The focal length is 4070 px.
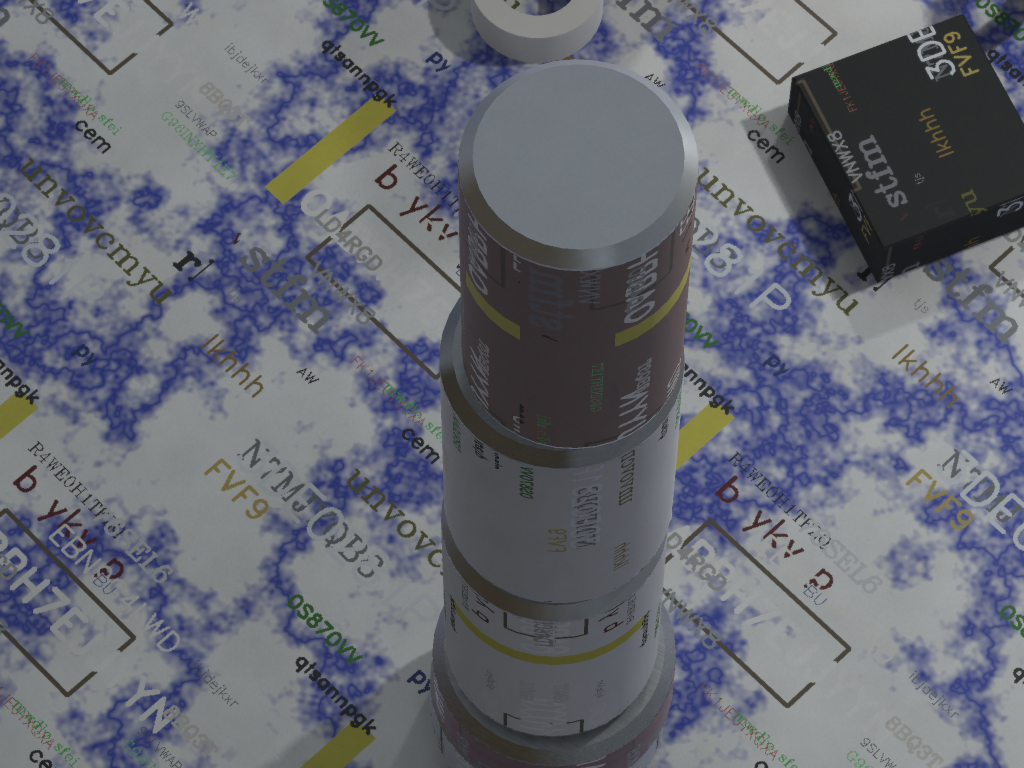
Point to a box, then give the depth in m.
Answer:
[915, 146], 1.554 m

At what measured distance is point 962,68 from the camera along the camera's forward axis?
1.57 meters

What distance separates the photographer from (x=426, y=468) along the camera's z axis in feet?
5.00

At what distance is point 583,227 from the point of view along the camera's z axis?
110.2cm

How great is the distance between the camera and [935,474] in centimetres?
152.4

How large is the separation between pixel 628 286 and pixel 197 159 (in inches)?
19.50

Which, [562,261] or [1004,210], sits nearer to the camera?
[562,261]

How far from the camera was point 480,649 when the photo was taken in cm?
135.1

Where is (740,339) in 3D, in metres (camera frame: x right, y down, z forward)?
(0.087, -0.017, 1.549)

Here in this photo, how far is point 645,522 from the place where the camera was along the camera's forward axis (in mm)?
1272

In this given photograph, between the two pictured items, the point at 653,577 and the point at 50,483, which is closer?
the point at 653,577

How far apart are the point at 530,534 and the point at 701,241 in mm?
335

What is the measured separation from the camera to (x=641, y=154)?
111.2 centimetres

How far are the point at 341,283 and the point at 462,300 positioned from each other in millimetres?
388

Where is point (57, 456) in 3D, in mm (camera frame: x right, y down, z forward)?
(-171, 27, 1527)

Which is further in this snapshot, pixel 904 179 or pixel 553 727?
pixel 904 179

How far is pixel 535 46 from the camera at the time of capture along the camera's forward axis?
5.220 feet

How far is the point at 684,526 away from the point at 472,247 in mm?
405
